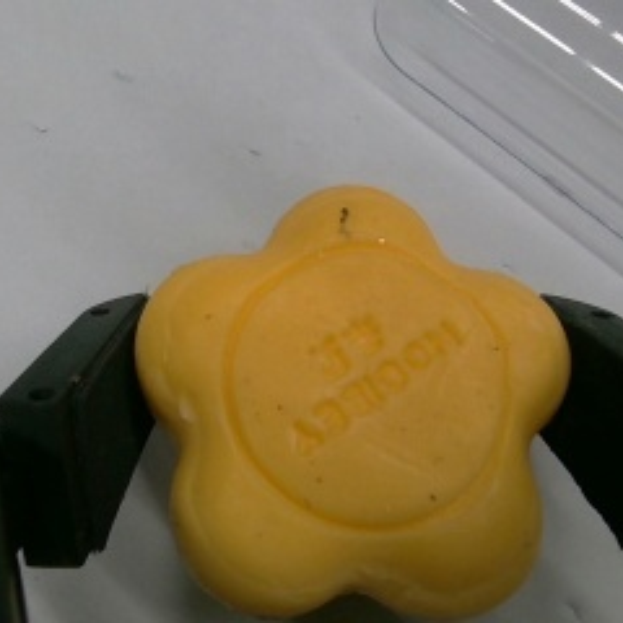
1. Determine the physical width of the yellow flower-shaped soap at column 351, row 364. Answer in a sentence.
A grasp on the yellow flower-shaped soap at column 351, row 364 requires a jaw opening of about 2.1 inches.
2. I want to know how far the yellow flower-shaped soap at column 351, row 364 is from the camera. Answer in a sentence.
The range from the camera to the yellow flower-shaped soap at column 351, row 364 is 2.6 inches.
